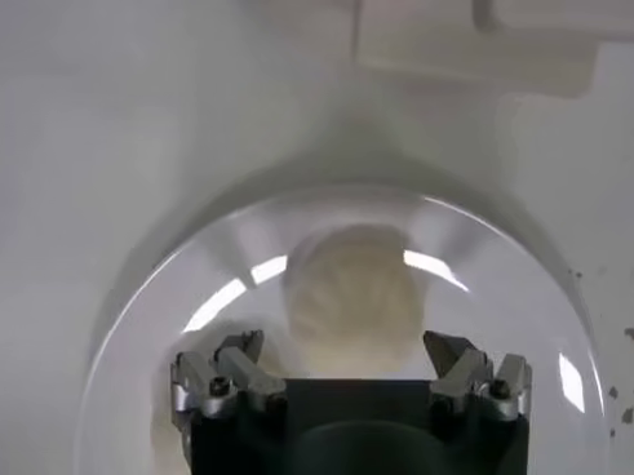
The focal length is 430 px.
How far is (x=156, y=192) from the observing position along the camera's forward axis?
0.854 feet

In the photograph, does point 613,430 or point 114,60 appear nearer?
point 114,60

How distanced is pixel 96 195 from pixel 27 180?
41 millimetres

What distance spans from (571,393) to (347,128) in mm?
219

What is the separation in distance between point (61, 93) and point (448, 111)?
9.22 inches

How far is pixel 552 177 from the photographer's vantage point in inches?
10.69

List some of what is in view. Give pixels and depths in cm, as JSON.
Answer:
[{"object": "plate", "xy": [154, 350], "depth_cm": 24.6}]

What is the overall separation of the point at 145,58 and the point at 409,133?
0.544 ft

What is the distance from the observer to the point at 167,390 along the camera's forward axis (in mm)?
252

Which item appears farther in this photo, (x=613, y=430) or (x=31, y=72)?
(x=613, y=430)

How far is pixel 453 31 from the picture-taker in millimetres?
264

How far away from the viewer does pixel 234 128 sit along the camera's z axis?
26.1cm

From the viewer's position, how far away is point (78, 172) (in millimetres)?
258

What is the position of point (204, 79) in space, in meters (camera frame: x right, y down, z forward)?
(-0.067, -0.095, 0.259)

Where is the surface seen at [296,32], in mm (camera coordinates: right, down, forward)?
(-12, -124, 260)

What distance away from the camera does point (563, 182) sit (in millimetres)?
272

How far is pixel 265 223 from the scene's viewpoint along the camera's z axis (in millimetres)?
242
